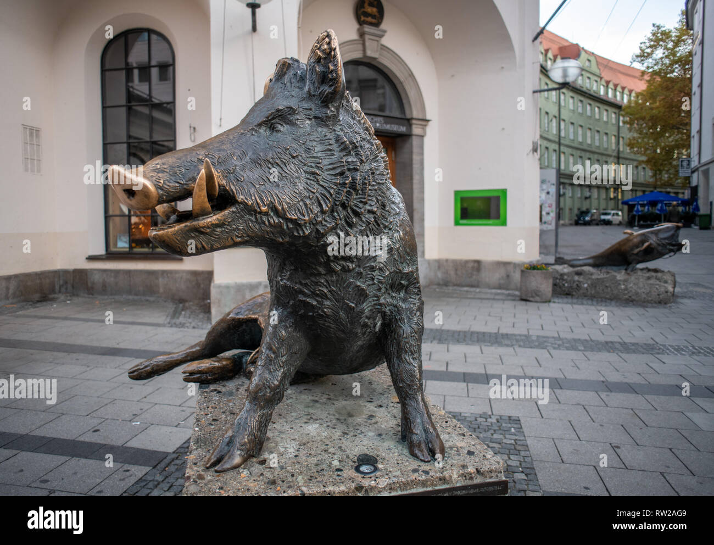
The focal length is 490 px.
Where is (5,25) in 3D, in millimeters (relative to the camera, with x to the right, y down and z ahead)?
(-5454, -3833, 7684)

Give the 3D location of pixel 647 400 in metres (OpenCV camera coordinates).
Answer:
(2.34, 1.03, 3.99)

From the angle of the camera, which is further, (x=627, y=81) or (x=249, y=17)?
(x=627, y=81)

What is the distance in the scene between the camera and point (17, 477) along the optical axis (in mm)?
2801

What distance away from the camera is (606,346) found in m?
5.69

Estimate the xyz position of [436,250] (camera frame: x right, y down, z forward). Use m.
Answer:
(1.68, -0.46, 10.48)

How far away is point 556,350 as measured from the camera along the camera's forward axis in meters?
5.51

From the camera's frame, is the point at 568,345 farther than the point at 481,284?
No

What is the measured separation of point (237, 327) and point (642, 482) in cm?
238

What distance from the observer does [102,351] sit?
548cm

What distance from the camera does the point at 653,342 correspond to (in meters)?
5.84

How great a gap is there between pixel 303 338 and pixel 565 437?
236 centimetres

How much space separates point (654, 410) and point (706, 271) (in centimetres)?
976

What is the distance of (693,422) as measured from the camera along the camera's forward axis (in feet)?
11.7

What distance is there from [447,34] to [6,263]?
8.81 metres

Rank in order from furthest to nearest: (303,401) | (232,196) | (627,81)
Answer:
(627,81), (303,401), (232,196)

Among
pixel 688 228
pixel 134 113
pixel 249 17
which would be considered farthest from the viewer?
pixel 688 228

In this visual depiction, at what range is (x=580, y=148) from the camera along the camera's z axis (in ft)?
153

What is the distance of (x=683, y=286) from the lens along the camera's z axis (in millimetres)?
9883

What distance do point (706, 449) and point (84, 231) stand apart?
30.3 feet

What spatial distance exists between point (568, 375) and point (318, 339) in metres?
3.58

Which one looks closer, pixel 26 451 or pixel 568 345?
pixel 26 451

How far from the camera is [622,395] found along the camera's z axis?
4098 mm
